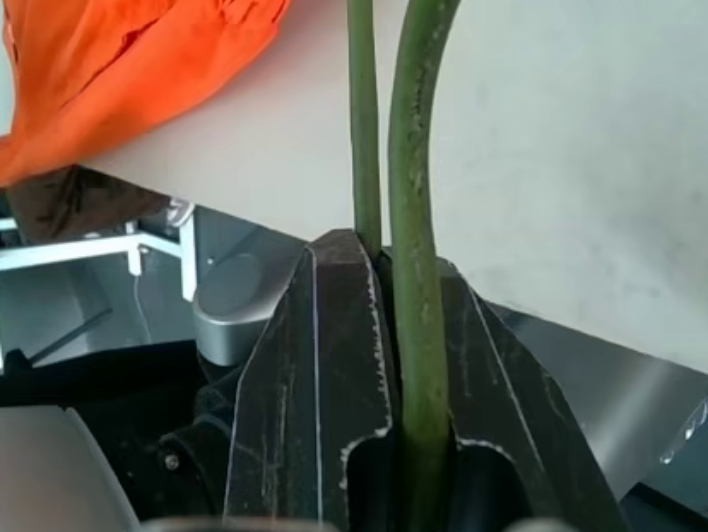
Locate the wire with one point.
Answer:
[423,149]

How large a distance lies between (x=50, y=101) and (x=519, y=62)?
253 mm

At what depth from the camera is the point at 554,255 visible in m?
0.135

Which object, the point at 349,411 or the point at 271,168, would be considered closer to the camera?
the point at 349,411

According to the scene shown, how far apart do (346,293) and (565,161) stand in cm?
7.5

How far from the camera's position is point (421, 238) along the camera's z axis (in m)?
0.071

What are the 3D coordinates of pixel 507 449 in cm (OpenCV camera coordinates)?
(1.3, 1.6, 6.0)

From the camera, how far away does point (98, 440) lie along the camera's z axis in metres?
0.337

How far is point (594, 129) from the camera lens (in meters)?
0.125

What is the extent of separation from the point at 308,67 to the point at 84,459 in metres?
0.229

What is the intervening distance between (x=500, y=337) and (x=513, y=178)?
0.247 feet

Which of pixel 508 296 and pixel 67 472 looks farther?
pixel 67 472

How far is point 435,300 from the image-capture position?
0.068 m

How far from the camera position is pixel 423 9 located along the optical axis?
0.209 feet

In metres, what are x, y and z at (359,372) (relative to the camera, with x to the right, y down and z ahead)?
(0.001, 0.010, 0.064)

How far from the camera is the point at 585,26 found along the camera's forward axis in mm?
123

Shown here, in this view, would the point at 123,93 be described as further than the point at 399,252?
Yes

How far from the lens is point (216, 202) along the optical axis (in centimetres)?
23.0
